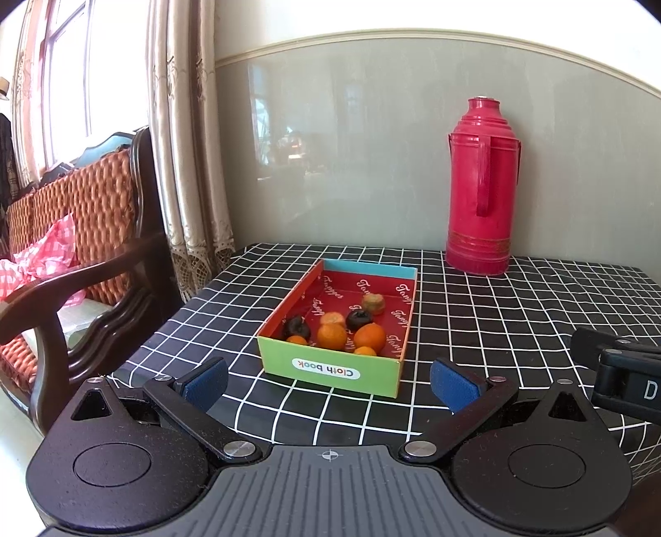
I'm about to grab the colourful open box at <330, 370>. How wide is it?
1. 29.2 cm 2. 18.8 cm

2

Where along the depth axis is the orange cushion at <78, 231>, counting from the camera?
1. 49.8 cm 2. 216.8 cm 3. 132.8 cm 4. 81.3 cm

4

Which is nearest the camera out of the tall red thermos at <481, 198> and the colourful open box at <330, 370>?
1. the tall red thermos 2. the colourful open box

2

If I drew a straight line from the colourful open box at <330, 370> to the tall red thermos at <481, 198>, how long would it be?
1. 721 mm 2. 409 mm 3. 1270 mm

2

